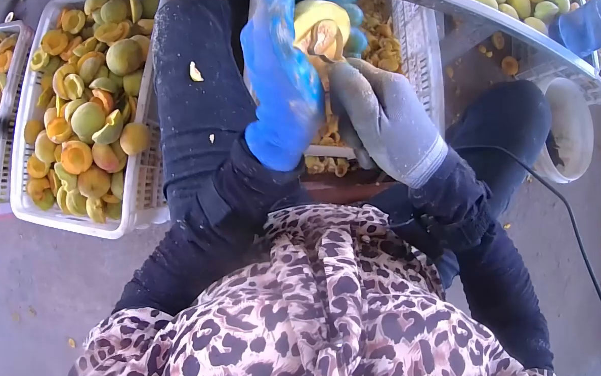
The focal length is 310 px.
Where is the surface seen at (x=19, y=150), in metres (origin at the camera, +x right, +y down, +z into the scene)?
(-0.600, -0.071, 0.460)

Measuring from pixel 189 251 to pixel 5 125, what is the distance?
0.661 metres

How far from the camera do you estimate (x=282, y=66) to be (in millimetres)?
187

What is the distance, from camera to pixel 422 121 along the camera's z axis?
0.733ft

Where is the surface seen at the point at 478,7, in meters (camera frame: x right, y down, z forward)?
(0.258, -0.241, 0.326)

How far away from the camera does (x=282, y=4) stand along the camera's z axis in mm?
176

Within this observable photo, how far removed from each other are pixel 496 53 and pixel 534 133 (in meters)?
0.607

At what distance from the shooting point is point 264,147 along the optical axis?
231 mm

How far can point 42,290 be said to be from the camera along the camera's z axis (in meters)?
0.734

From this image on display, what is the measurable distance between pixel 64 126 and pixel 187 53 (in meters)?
0.299

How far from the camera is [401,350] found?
6.26 inches

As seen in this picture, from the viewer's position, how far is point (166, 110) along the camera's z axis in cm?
37.2

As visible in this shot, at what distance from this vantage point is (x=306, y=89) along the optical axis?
20.5 centimetres

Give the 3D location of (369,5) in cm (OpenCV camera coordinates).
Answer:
(19.6, -47.3, 70.4)

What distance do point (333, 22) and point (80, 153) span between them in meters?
0.464

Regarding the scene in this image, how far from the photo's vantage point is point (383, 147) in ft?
0.738
